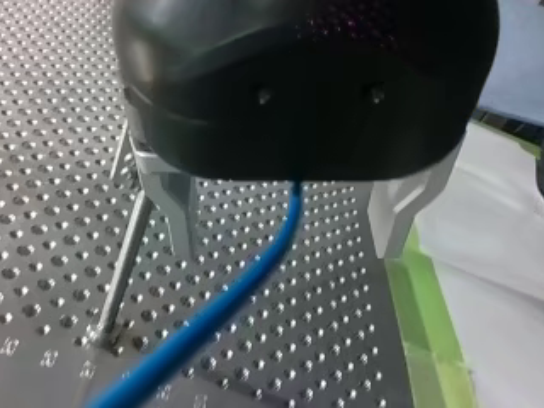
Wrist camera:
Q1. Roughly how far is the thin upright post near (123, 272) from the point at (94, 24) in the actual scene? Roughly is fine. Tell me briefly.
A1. The distance is about 43 cm.

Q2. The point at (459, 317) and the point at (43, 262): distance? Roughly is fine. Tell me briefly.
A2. Looks like 31 cm.

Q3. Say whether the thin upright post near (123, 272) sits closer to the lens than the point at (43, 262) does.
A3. yes

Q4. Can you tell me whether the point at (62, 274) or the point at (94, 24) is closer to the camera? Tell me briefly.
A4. That's the point at (62, 274).

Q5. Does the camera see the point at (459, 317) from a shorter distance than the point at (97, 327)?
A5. no

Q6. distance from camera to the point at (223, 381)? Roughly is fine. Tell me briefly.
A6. Roughly 28 cm from the viewpoint.

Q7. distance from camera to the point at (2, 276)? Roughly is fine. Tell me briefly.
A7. About 28 cm from the camera.

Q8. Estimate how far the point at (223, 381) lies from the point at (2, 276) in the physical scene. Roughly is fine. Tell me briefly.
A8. They're about 14 cm apart.

